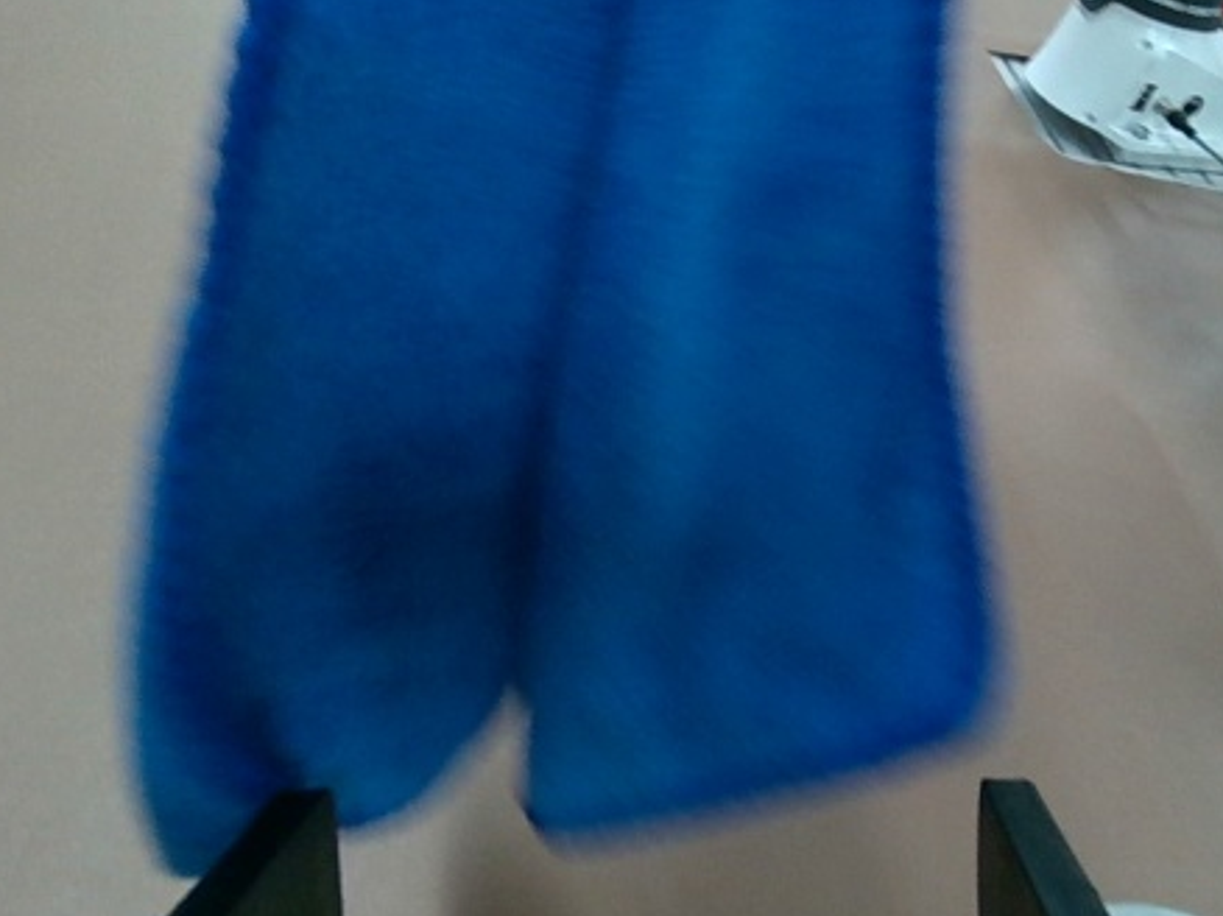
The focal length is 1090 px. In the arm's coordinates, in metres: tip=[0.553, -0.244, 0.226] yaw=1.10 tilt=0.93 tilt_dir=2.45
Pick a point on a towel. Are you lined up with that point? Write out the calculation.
Towel: pixel (582, 272)
Spot straight below the gripper: (663, 806)
Error right in the image ≈ -0.027 m
Error up in the image ≈ 0.049 m
Image right, in the arm's axes = (cos(yaw), sin(yaw)) = (cos(1.10), sin(1.10)) = (0.454, 0.891)
Image up, in the arm's axes = (-sin(yaw), cos(yaw)) = (-0.891, 0.454)
Move = error right × image right + error up × image up = -0.027 × (0.454, 0.891) + 0.049 × (-0.891, 0.454) = (-0.056, -0.002) m
New position = tip + move = (0.553, -0.244) + (-0.056, -0.002) = (0.497, -0.246) m
Length of the move = √((-0.056)² + (-0.002)²) = 0.056 m
Lined up (within 0.02 m)? 0.056 ≥ 0.02, so no
